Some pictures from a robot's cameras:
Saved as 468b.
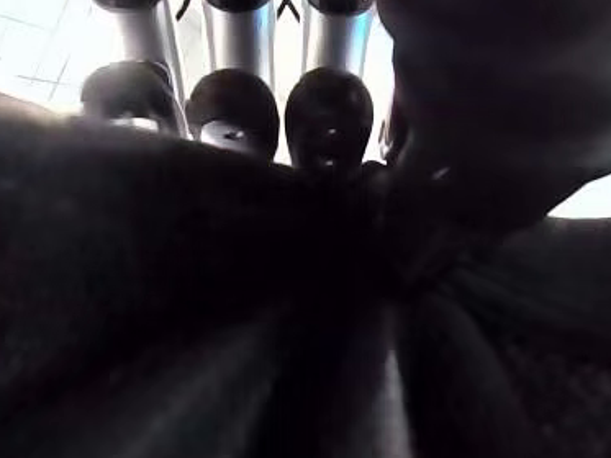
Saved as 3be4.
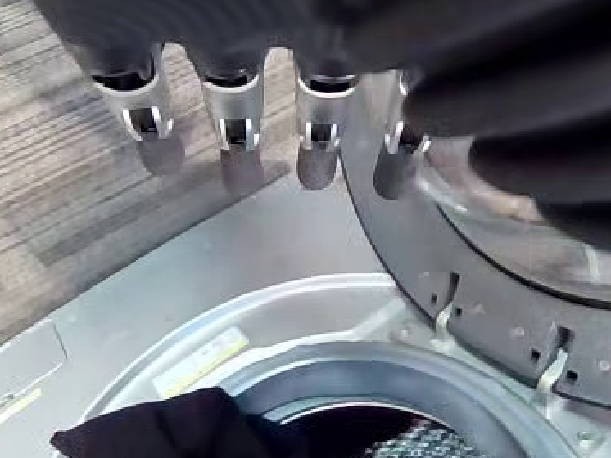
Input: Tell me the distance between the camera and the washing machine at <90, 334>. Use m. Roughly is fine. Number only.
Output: 0.52
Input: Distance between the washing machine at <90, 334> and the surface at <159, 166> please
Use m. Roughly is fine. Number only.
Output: 0.41
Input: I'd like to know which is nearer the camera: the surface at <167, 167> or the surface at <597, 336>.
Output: surface at <167, 167>
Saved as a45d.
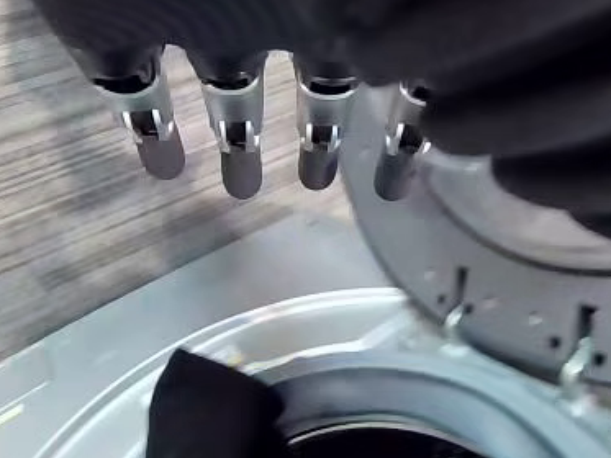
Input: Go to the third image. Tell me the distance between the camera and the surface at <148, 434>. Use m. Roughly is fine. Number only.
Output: 0.36
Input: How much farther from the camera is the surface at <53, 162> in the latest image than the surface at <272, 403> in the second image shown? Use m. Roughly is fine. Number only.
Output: 0.12
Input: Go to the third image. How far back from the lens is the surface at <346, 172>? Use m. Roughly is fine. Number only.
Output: 0.53
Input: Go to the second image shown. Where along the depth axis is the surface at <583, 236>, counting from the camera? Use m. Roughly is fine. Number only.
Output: 0.07
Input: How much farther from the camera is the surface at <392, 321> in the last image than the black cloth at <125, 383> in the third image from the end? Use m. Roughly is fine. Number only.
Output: 0.38
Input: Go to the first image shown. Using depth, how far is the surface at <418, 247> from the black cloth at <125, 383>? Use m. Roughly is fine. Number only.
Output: 0.04
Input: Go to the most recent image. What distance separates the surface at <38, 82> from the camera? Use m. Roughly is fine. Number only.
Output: 0.55
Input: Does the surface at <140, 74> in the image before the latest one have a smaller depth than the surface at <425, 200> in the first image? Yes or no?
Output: no
